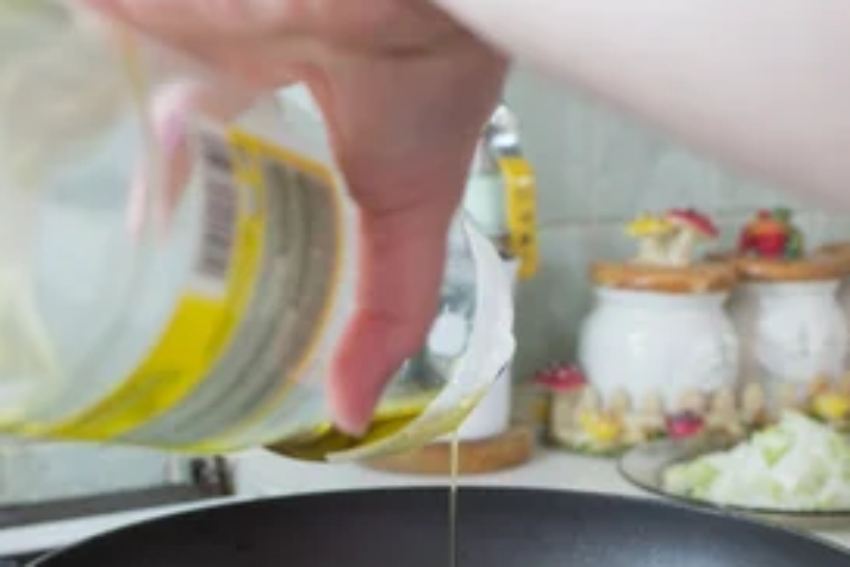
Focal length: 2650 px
Input: If I'm looking through this camera, how far away is the white ceramic jar near (658, 344)?
Output: 1.41 m
Input: The spice jar near (658, 331) is how far from the camera?
Output: 1.41 m
Input: How far from the camera would you say the plate of chopped cabbage near (801, 471) is?
Output: 1.30 m
Input: Distance from the white ceramic jar near (658, 344) to the plate of chopped cabbage near (801, 471)?
Output: 0.15 m
Input: How far from the camera would you say the surface at (649, 51) is?
Output: 0.73 m
Input: From where this photo was taken, how far away is the surface at (614, 425)?
Output: 1.41 m
Input: What's the depth of the surface at (674, 403) in this frame?
Output: 1.42 m
Input: Distance of the surface at (91, 475) from the lens?
Output: 1.33 m
